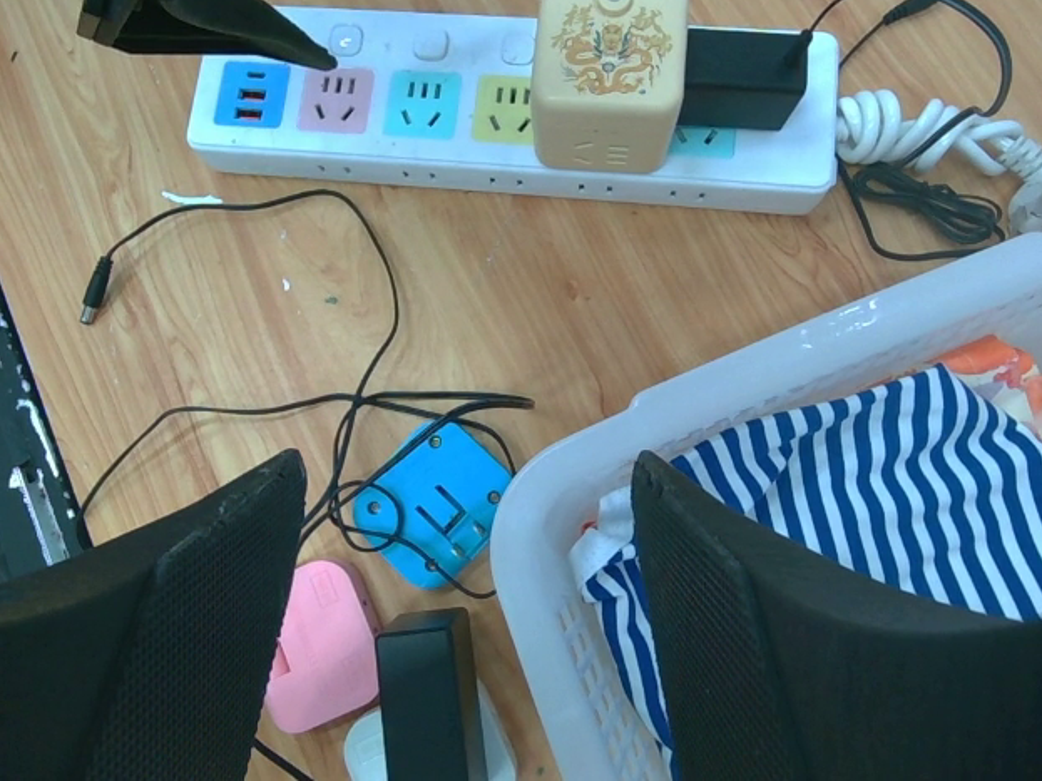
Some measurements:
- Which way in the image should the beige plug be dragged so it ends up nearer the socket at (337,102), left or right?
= left
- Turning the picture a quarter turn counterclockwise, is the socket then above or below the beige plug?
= below
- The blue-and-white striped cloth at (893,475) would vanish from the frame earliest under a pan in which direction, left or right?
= left
